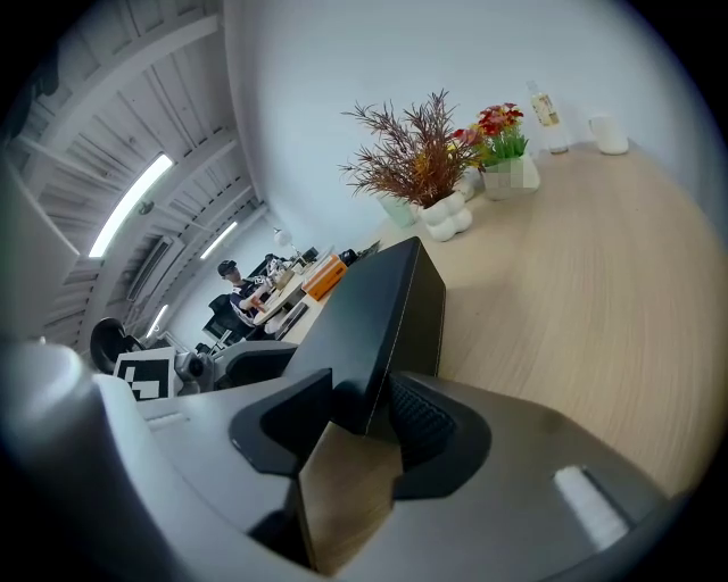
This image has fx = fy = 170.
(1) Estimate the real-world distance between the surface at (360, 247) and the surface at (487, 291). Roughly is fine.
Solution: Roughly 57cm
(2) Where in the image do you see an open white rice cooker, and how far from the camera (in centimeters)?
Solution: Not in the image
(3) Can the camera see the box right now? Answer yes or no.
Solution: Yes
